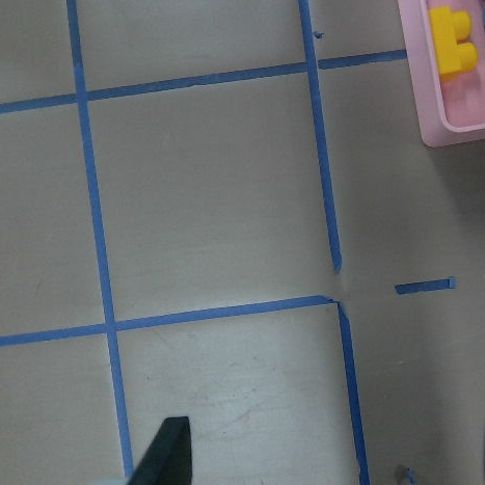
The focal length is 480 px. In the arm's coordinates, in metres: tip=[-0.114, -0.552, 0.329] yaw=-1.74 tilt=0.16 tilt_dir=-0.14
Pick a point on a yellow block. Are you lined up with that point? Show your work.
Yellow block: at (457, 57)
Spot straight below the gripper: (321, 321)
Error right in the picture ≈ 0.133 m
Error up in the picture ≈ 0.252 m
Picture right, in the arm's axes = (cos(yaw), sin(yaw)) = (cos(-1.74), sin(-1.74)) = (-0.168, -0.986)
Picture up, in the arm's axes = (-sin(yaw), cos(yaw)) = (0.986, -0.168)
Move = error right * picture right + error up * picture up = 0.133 * (-0.168, -0.986) + 0.252 * (0.986, -0.168) = (0.226, -0.173) m
New position = tip + move = (-0.114, -0.552) + (0.226, -0.173) = (0.112, -0.725) m
Distance to move = sqrt(0.226^2 + (-0.173)^2) = 0.285 m
Lined up (within 0.02 m)? 0.285 >= 0.02, so no
